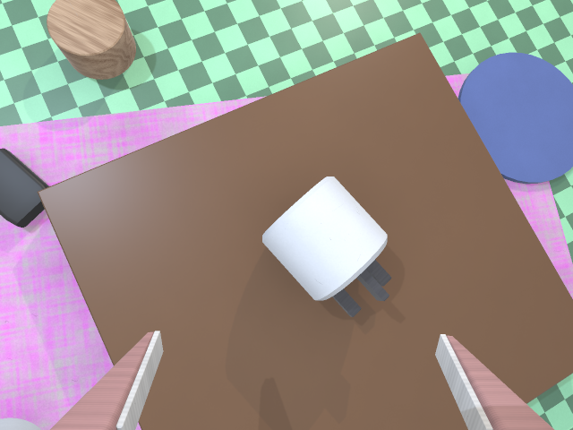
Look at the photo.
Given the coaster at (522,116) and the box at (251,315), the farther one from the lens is the coaster.
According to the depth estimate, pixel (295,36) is 26.4 cm from the camera.
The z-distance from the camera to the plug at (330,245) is 17.0 cm.
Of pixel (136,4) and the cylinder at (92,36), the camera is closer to the cylinder at (92,36).
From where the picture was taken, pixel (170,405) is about 19.2 cm away.
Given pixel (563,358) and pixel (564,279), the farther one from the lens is pixel (564,279).
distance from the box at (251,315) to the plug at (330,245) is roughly 6.3 cm
